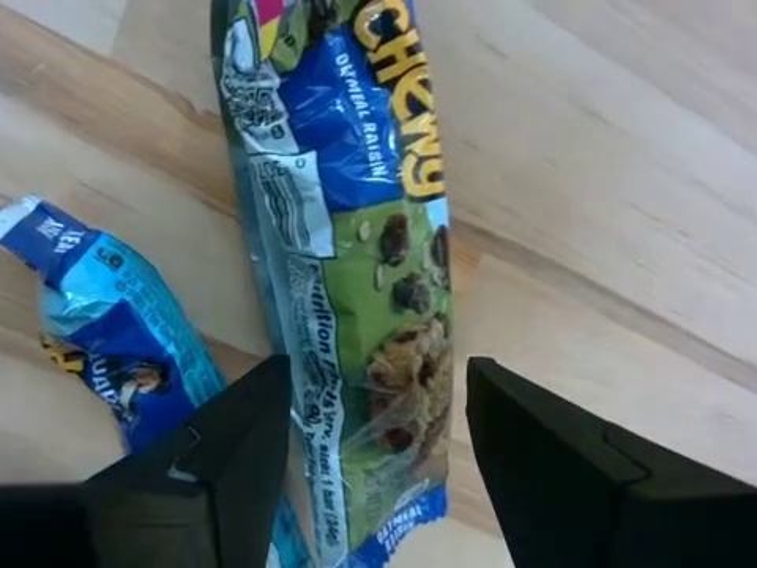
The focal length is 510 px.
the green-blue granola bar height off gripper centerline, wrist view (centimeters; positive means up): 2.7
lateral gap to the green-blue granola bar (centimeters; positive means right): -0.7
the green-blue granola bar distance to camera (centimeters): 8.7
